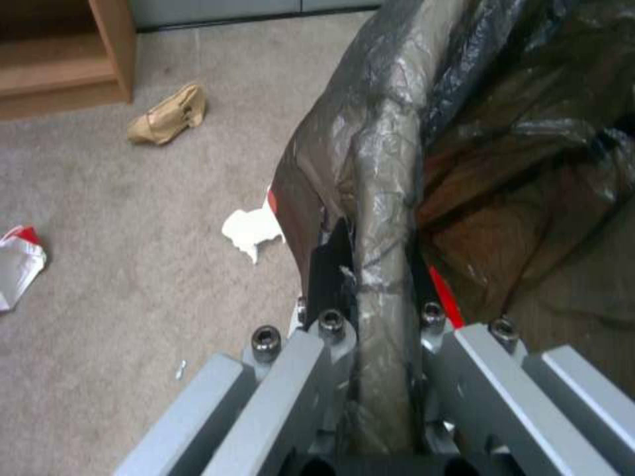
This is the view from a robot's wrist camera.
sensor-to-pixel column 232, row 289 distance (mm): 609
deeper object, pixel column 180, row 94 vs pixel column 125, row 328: pixel column 180, row 94
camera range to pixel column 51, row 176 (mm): 726
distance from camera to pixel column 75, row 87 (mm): 816
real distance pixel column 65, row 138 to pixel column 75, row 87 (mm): 107
